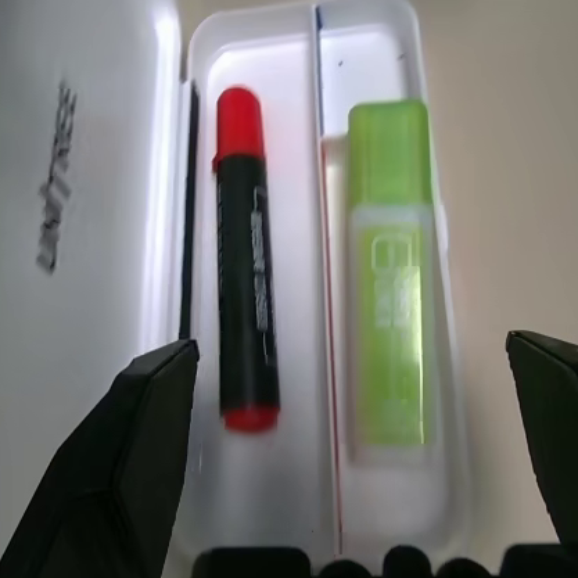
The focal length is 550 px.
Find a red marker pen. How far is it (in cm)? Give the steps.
Pixel: (248, 356)
Endpoints: (219, 260), (269, 259)
Span in pixels = √((269 − 219)² + (260 − 259)²) = 50 px
Actual span ≈ 1.6 cm
Depth = focal length × actual span / span in pixels = 550 × 1.6 / 50 = 17.6 cm
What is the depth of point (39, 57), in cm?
13.7
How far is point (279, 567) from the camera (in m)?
0.065
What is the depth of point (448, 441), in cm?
16.3
